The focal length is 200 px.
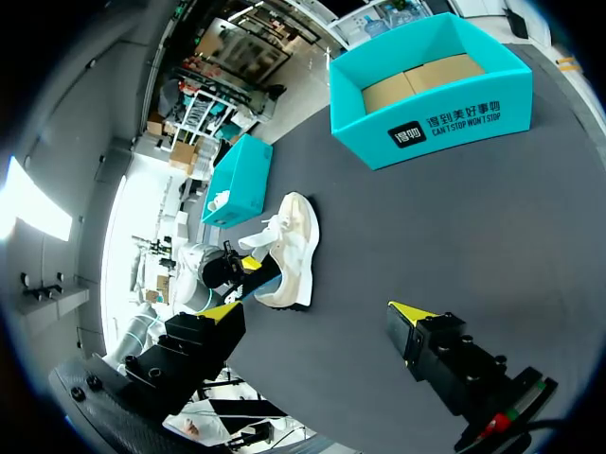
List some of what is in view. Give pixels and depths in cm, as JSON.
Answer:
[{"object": "shoe", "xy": [289, 241], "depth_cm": 43.1}]

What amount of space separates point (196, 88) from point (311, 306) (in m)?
3.587

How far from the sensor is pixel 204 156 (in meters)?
2.471

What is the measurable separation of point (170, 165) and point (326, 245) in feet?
9.726

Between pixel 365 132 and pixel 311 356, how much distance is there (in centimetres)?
47.8

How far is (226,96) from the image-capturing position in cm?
249.6

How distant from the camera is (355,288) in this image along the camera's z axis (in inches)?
14.67

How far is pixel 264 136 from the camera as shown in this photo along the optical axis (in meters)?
2.855

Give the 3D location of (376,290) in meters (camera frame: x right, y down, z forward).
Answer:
(0.110, 0.106, 0.342)

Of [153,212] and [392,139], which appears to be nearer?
[392,139]

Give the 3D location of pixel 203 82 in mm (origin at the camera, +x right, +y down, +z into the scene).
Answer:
(-1800, -2396, 2098)

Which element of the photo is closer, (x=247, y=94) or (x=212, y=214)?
(x=212, y=214)

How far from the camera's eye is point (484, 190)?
0.232 metres

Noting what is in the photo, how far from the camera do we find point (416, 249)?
0.306m

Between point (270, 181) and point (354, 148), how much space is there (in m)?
0.444

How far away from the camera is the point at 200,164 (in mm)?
2429

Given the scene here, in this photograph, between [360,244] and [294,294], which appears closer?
[360,244]

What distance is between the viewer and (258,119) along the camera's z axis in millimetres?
2927
